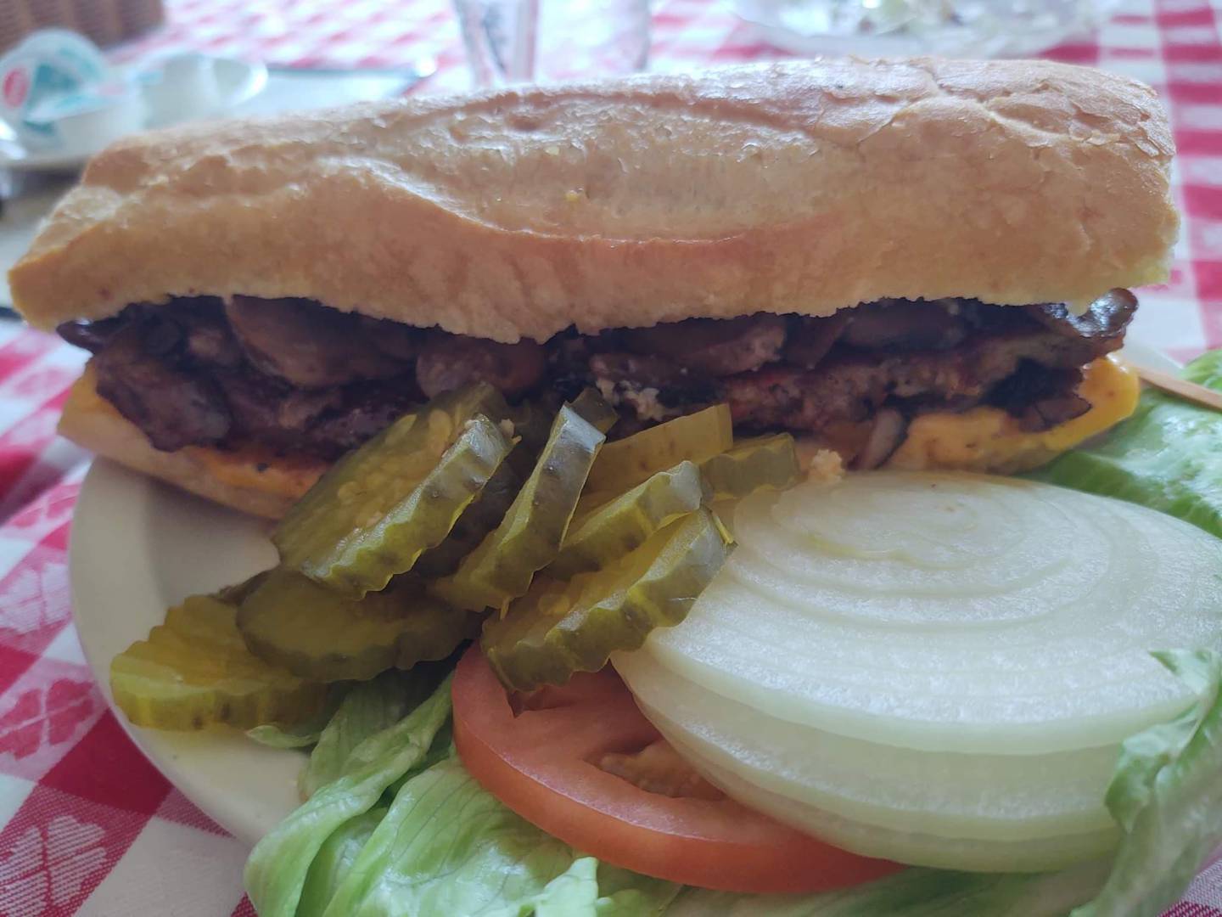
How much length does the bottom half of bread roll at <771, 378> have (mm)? 188mm
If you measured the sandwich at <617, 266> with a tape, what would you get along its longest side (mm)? 200mm
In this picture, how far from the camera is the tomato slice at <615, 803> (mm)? 193mm
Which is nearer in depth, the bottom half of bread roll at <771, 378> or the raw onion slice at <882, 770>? the raw onion slice
